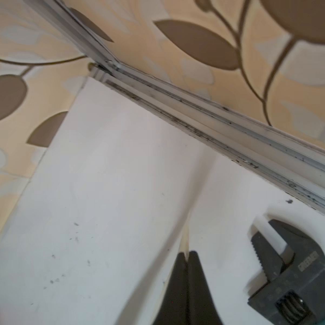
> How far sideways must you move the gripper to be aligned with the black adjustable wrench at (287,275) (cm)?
9.4 centimetres to the right
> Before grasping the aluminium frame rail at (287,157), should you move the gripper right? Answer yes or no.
yes
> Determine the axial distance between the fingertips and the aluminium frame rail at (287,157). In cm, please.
15.6 centimetres
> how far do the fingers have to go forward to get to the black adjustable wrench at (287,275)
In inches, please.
1.6 inches
